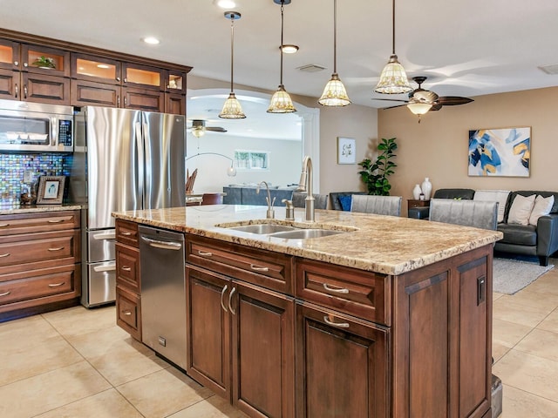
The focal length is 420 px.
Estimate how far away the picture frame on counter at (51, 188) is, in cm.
403.5
